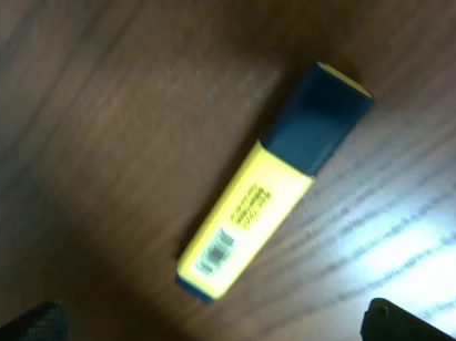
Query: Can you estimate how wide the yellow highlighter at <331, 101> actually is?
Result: 2.5 centimeters.
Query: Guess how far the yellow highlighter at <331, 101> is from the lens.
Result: 11.6 centimeters.
